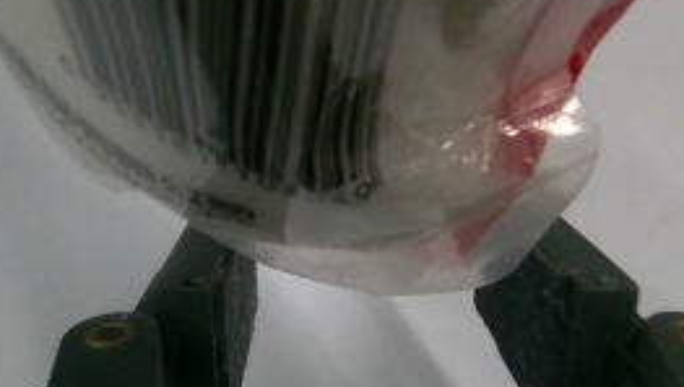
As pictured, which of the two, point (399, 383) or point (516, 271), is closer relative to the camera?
point (516, 271)

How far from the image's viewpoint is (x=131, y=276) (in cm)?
14.8

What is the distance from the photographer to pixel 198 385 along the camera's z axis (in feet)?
0.237

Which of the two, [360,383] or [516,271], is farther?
[360,383]

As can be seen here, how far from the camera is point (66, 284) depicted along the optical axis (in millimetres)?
147

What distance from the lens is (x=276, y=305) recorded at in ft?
0.464

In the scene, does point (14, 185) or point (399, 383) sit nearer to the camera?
point (399, 383)

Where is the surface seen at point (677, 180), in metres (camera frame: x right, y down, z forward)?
(0.094, -0.004, 0.162)

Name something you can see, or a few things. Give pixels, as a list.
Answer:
- pouch [295,66]

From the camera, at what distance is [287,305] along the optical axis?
0.141 m

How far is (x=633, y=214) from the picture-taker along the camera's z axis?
6.10 inches

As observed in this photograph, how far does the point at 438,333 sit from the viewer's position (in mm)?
135

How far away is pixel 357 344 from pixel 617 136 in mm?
104

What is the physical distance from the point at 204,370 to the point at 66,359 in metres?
0.017

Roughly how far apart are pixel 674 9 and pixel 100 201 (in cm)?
21.1

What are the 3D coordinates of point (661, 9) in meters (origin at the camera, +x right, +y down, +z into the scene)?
(0.117, -0.068, 0.212)

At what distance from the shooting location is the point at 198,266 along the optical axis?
0.078 metres
